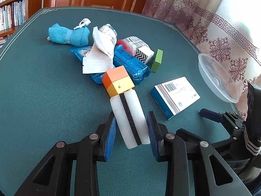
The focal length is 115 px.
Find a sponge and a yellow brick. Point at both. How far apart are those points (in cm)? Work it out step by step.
Sponge: pixel (129, 119), depth ≈ 10.9 cm
Yellow brick: pixel (120, 88), depth ≈ 16.1 cm
Gap in the image plane ≈ 3.3 cm
Depth gap = 16.1 − 10.9 = 5.2 cm
Total distance = √(gap in the image plane² + depth gap²) = √(3.3² + 5.2²) = 6.2 cm
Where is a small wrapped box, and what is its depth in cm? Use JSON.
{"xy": [138, 47], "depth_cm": 25.5}
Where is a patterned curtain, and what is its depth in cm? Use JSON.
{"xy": [216, 19], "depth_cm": 35.8}
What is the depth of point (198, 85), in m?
0.284
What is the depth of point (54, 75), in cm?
17.0
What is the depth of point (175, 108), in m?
0.182
